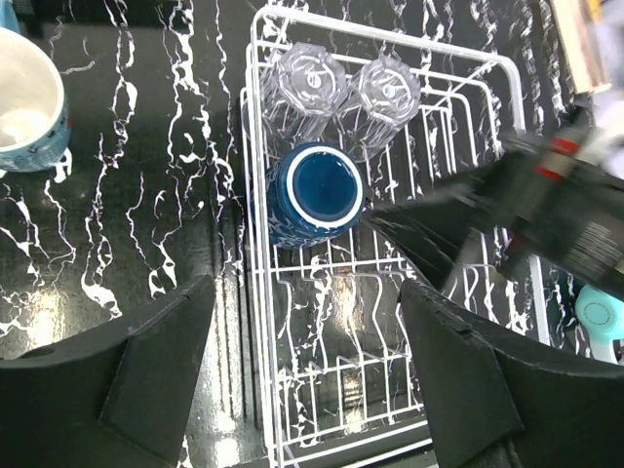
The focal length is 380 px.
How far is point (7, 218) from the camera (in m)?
0.312
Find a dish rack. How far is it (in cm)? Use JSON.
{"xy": [336, 370], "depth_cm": 42.2}
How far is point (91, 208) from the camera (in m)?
0.338
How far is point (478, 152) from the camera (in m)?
0.547
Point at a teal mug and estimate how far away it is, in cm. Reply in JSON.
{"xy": [35, 122], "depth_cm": 32.3}
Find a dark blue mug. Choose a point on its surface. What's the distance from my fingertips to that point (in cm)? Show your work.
Where the fingertips would meet: pixel (308, 287), depth ≈ 14.9 cm
Dark blue mug: pixel (315, 187), depth ≈ 31.8 cm
Forward = object depth - fingertip depth = 31.8 - 14.9 = 16.9 cm
Right of the fingertips ≈ 0.4 cm
Down from the fingertips ≈ -6.1 cm
Straight-line distance = √(forward² + right² + down²) = √(16.9² + 0.4² + (-6.1)²) = 18.0 cm
